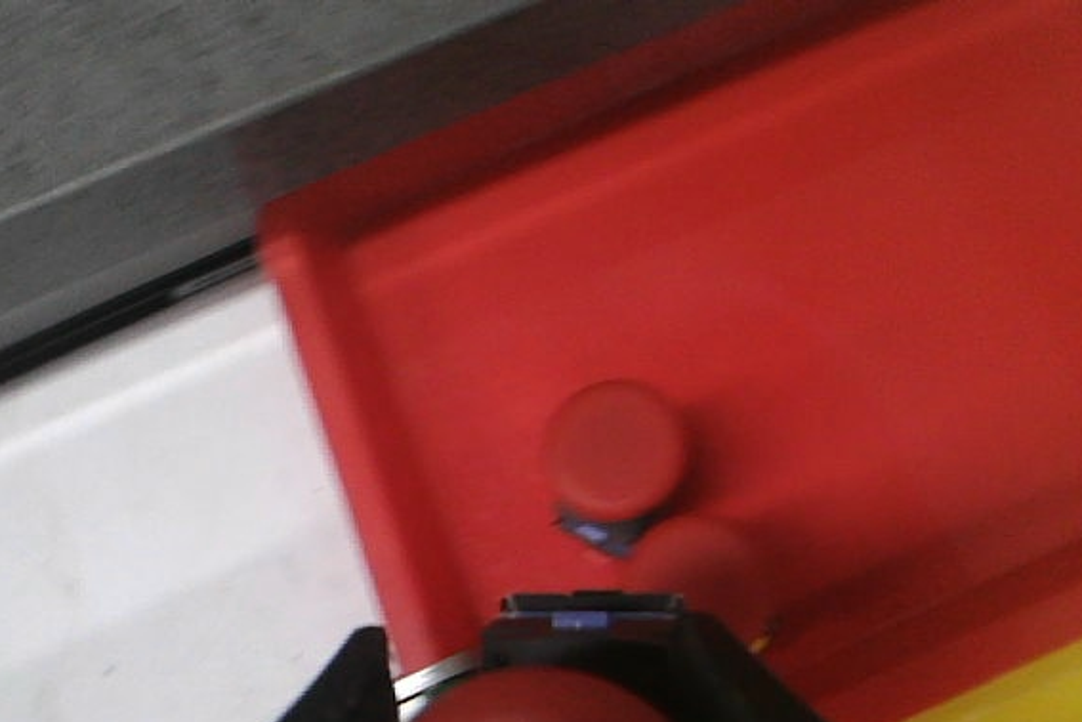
To grasp the red button near x=617, y=438, the gripper must open about 4 cm.
Of the red button near x=617, y=438 and the red tray near x=859, y=243, the lower depth value goes to the red button.
